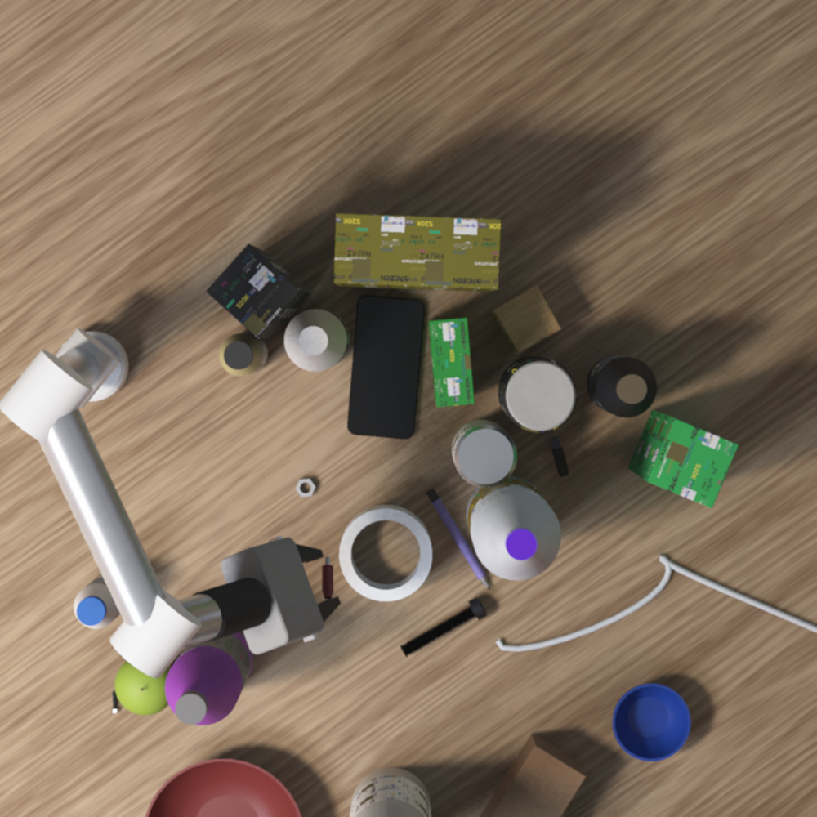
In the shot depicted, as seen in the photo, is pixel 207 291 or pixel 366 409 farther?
pixel 366 409

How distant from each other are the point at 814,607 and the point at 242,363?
69.0 cm

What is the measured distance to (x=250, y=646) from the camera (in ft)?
6.81

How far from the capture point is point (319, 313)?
7.234 ft

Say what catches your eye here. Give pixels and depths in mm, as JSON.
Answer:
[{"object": "cube", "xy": [526, 319], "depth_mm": 2273}, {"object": "bottle", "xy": [622, 386], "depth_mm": 2156}]

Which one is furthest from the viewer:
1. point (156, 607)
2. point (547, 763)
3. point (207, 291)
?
point (547, 763)

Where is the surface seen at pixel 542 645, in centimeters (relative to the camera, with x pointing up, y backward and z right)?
(-26.1, -233.5, 14.7)

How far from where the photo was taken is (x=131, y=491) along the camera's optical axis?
233.5cm

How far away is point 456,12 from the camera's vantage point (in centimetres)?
231.3

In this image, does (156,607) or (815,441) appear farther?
(815,441)

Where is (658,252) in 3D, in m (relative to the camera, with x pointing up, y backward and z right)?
(0.172, -2.324, 0.274)

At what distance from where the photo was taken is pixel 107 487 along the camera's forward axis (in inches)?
74.63

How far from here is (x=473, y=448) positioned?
87.03 inches

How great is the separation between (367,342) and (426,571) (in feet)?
0.85

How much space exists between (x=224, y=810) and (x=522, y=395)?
0.58 meters

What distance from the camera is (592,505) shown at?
233.6 centimetres

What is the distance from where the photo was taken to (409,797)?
87.44 inches

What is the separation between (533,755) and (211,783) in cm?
36.1
